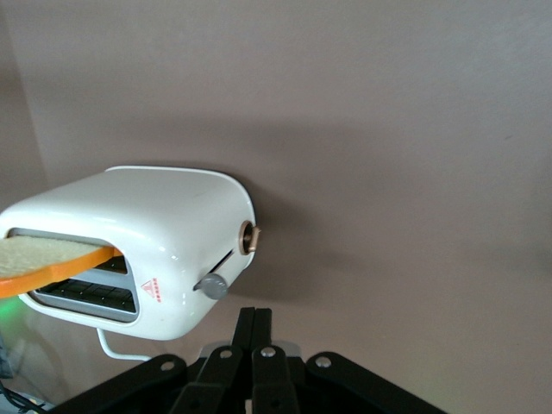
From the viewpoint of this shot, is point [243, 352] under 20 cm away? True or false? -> true
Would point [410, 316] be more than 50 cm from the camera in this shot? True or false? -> false
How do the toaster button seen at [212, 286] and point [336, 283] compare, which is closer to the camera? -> the toaster button seen at [212, 286]
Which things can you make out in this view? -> I can see a white toaster, a bread-like slice with an orange edge, a white cord, some dark cables and a black gripper.
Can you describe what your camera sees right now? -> A white toaster appears tilted on its side in the view, against a plain greyish-beige surface, with a bread-like slice with an orange edge sticking out of one slot. A black gripper with visible screws reaches in from the bottom edge. There is also a white cord, a faint green glow and some dark cables at the lower left.
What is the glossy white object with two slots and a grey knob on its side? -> A toaster
